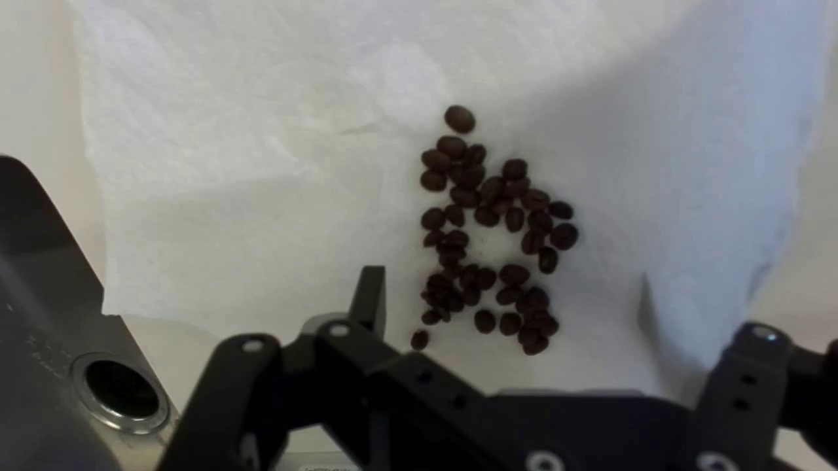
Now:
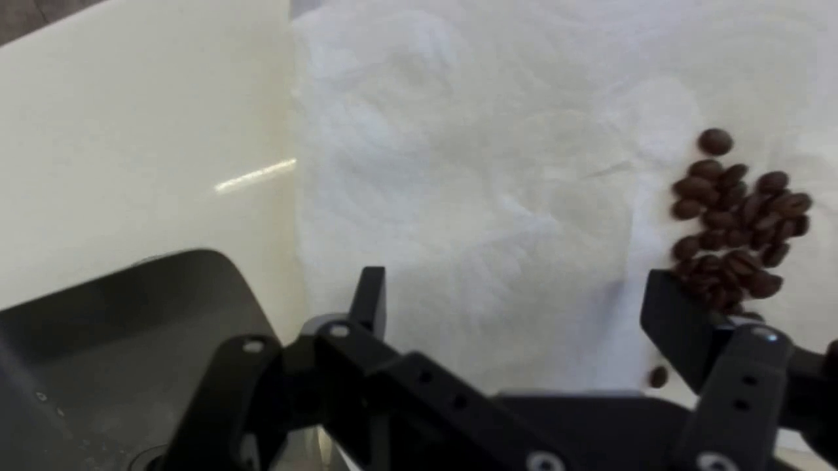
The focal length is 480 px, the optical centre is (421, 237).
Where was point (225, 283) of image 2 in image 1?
[28, 174]
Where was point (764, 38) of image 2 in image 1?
[498, 21]
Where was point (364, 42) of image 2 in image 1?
out of view
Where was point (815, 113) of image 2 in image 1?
[548, 107]
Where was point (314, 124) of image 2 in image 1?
[92, 33]
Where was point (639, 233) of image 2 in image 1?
[392, 196]
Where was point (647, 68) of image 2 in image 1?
[391, 32]
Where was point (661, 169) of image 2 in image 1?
[408, 137]
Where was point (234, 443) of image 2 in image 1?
on the gripper
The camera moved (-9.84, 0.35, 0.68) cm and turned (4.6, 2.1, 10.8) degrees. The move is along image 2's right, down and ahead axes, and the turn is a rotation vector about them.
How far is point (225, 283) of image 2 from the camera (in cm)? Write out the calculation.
Same point in image 1: (28, 174)
Lens distortion: small
Corrected for the turn = (28, 174) rotated by (-4.6, -2.1, -10.8) degrees = (-3, 290)
Parallax in x = -3 - 225 = -228 px
Pixels from centre = -3 - 421 = -424 px
Depth = (focal length * move right - pixels from centre * move ahead) / parallax = (480 * (-9.84) - (-424) * 0.68) / (-228) = (-4723.2 - (-288.32)) / (-228) = -4434.88 / (-228) = 19.5 cm
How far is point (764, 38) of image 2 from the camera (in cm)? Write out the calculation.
Same point in image 1: (498, 21)
Lens distortion: small
Corrected for the turn = (498, 21) rotated by (-4.6, -2.1, -10.8) degrees = (441, 58)
Parallax in x = 441 - 764 = -323 px
Pixels from centre = 441 - 421 = 20 px
Depth = (focal length * move right - pixels from centre * move ahead) / parallax = (480 * (-9.84) - 20 * 0.68) / (-323) = (-4723.2 - 13.6) / (-323) = -4736.8 / (-323) = 14.7 cm
